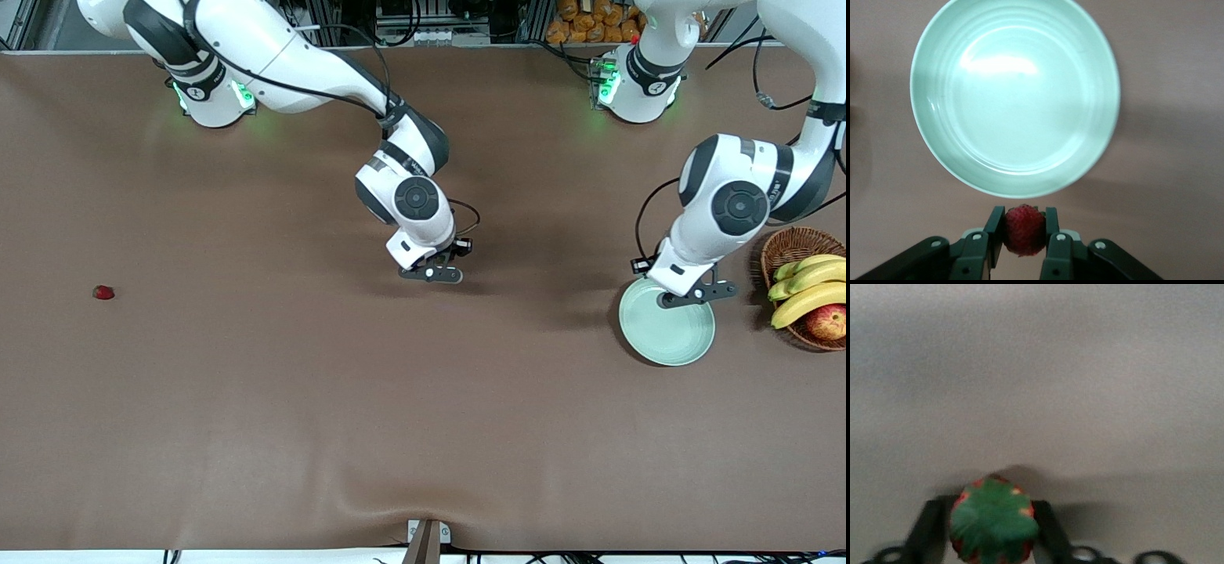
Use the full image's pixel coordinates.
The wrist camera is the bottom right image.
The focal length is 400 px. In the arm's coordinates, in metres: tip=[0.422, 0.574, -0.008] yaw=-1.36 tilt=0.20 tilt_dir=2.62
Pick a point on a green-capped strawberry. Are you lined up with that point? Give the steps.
Green-capped strawberry: pixel (991, 522)
Going straight down, the gripper lands at: (989, 519)
Offset right in the image ≈ 0.007 m
Offset up in the image ≈ 0.018 m
Image right, in the arm's axes = (cos(yaw), sin(yaw)) = (cos(-1.36), sin(-1.36)) = (0.209, -0.978)
Image up, in the arm's axes = (-sin(yaw), cos(yaw)) = (0.978, 0.209)
Move = offset right * image right + offset up * image up = 0.007 * (0.209, -0.978) + 0.018 * (0.978, 0.209) = (0.019, -0.003) m
New position = tip + move = (0.422, 0.574) + (0.019, -0.003) = (0.441, 0.571) m
Length of the move = sqrt(0.019^2 + (-0.003)^2) = 0.019 m
Lined up (within 0.02 m)? 0.019 < 0.02, so yes
